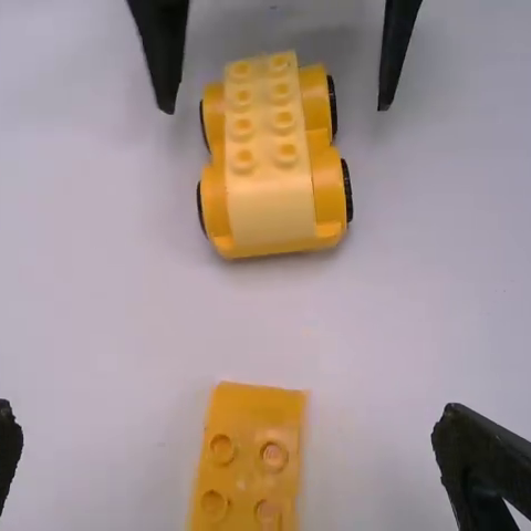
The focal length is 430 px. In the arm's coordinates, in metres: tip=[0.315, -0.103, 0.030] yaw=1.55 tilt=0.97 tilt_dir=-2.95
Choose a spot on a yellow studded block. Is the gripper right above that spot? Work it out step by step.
Yellow studded block: pixel (247, 487)
Going straight down, the gripper lands at: (267, 446)
Error right in the picture ≈ -0.007 m
Error up in the picture ≈ -0.011 m
Picture right, in the arm's axes = (cos(yaw), sin(yaw)) = (cos(1.55), sin(1.55)) = (0.021, 1.000)
Picture up, in the arm's axes = (-sin(yaw), cos(yaw)) = (-1.000, 0.021)
Move = error right * picture right + error up * picture up = -0.007 * (0.021, 1.000) + (-0.011) * (-1.000, 0.021) = (0.011, -0.007) m
New position = tip + move = (0.315, -0.103) + (0.011, -0.007) = (0.326, -0.110) m
Distance to move = sqrt(0.011^2 + (-0.007)^2) = 0.013 m
Lined up (within 0.02 m)? 0.013 < 0.02, so yes
